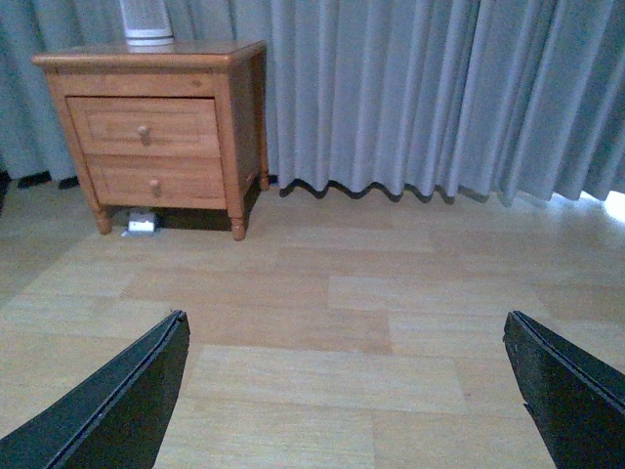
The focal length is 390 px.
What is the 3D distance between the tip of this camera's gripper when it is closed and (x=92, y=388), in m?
0.057

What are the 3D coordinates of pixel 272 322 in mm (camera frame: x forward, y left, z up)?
(876, 90, -189)

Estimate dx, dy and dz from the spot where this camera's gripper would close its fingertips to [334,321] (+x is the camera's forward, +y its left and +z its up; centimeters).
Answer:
(78.1, -4.1, -16.5)

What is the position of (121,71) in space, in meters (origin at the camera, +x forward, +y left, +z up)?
(0.887, 0.440, 0.385)

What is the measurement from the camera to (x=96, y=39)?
1.130 m

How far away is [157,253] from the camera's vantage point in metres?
1.101

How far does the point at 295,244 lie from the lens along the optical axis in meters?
1.150

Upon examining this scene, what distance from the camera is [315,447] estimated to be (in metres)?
0.624

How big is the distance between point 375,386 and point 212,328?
1.222 feet

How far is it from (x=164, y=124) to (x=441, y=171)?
2.833 ft

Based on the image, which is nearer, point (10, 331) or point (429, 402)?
point (429, 402)

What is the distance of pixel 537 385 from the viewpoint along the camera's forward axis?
0.288 feet

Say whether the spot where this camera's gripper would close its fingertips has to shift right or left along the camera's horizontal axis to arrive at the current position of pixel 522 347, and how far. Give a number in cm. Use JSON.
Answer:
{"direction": "right", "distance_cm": 4.3}

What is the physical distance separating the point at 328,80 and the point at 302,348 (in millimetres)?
763

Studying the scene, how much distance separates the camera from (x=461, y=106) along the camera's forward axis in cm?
114.3

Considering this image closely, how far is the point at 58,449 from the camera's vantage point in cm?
5.9

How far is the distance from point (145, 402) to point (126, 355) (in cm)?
1.0

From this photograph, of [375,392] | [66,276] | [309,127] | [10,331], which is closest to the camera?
[375,392]

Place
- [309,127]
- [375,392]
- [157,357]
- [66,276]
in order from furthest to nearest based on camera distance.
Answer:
[309,127] → [66,276] → [375,392] → [157,357]

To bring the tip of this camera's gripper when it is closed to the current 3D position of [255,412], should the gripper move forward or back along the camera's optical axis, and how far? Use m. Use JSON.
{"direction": "forward", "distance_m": 0.579}

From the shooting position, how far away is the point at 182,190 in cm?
103.3

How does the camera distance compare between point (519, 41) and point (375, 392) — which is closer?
point (375, 392)

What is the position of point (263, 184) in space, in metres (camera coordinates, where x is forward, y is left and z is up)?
(1.400, 0.178, 0.197)

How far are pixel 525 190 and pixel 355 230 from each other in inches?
23.58

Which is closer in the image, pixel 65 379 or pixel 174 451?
pixel 174 451

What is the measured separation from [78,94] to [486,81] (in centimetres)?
108.3

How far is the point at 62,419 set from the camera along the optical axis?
0.065m
